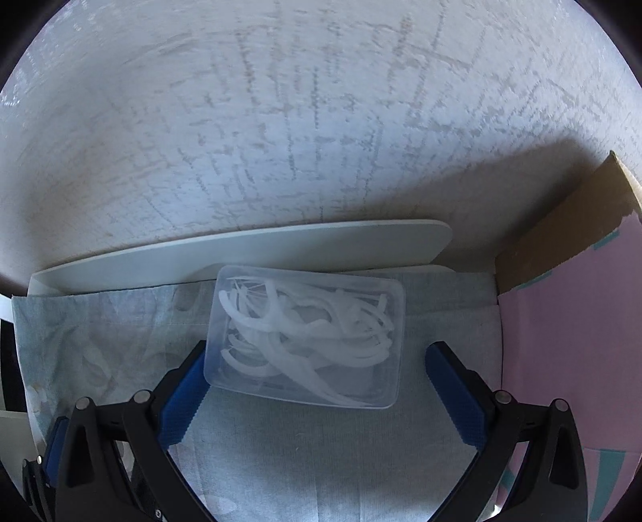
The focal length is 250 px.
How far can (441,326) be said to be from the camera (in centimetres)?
11.4

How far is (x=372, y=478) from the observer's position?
8.6 centimetres

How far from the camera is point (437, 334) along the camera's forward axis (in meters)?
0.113

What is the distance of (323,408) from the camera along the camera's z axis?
4.06 inches

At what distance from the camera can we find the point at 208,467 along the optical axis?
8.7 centimetres

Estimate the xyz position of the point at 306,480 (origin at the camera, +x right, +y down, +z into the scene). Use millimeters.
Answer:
(-7, 103, 87)

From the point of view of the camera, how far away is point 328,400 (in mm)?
102

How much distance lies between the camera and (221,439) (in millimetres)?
97

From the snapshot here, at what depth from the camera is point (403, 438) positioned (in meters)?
0.095

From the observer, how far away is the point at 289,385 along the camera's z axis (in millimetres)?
104
